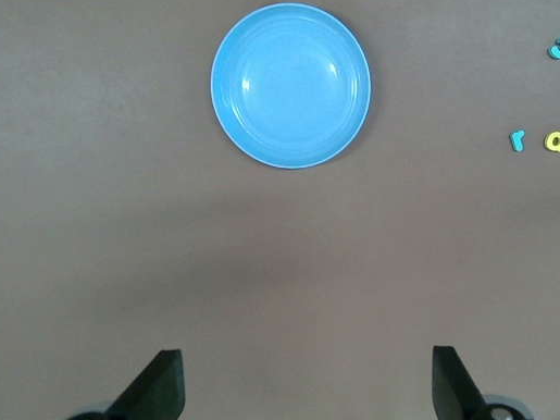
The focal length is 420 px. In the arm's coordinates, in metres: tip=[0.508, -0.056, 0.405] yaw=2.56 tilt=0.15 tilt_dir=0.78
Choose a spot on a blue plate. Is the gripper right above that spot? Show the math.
Blue plate: pixel (291, 73)
Spot straight below the gripper: (338, 172)
Offset right in the image ~ -0.057 m
Offset up in the image ~ 0.128 m
Image right, in the arm's axes = (cos(yaw), sin(yaw)) = (cos(2.56), sin(2.56)) = (-0.836, 0.549)
Image up, in the arm's axes = (-sin(yaw), cos(yaw)) = (-0.549, -0.836)
Move = offset right * image right + offset up * image up = -0.057 * (-0.836, 0.549) + 0.128 * (-0.549, -0.836) = (-0.023, -0.138) m
Target = tip + move = (0.508, -0.056) + (-0.023, -0.138) = (0.485, -0.194) m
Distance to move = sqrt((-0.023)**2 + (-0.138)**2) = 0.140 m
Lined up (within 0.02 m)? 0.140 >= 0.02, so no
